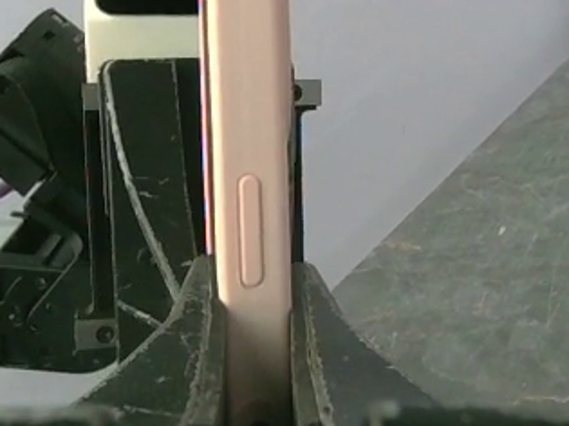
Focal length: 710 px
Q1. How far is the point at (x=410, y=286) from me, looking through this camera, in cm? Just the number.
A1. 64.6

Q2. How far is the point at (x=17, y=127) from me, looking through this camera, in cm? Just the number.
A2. 29.0

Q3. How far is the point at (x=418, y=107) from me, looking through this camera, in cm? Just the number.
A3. 81.6

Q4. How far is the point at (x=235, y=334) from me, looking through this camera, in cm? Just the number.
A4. 10.9

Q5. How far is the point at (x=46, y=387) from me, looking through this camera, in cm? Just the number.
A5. 74.8

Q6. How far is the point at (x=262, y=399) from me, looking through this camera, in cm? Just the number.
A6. 10.9

